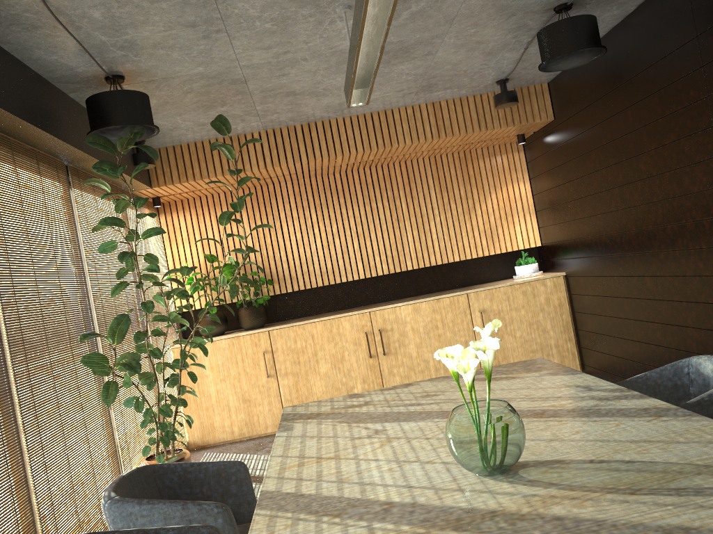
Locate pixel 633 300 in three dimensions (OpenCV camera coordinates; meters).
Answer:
(2.72, 0.32, 6.06)

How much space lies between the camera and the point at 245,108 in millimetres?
5959

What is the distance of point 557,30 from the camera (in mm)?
4639

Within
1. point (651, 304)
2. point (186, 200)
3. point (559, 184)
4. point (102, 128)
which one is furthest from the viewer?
point (186, 200)

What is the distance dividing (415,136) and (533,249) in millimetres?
2568

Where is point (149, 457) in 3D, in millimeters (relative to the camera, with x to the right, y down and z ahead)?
(-1897, 1750, 5654)

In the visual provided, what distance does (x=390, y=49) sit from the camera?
508 cm

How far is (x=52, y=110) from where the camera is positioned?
440 centimetres

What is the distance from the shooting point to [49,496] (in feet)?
12.6

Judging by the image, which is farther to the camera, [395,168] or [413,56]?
[395,168]

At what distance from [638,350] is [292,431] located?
4154mm

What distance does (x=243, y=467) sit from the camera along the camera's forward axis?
3.43 m

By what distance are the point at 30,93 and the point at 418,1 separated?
266 centimetres

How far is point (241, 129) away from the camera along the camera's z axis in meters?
6.72

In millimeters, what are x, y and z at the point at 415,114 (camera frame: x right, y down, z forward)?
(669, -1738, 7023)

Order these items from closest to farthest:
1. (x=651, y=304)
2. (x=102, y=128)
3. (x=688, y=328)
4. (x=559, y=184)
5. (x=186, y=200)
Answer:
(x=102, y=128) < (x=688, y=328) < (x=651, y=304) < (x=559, y=184) < (x=186, y=200)

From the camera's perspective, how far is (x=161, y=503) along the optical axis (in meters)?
2.80

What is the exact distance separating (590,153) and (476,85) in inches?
55.2

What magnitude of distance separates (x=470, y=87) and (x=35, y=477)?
17.8 feet

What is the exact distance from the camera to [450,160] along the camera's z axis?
8191 millimetres

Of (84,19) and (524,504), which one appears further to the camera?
(84,19)

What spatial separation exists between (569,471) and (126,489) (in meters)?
2.13
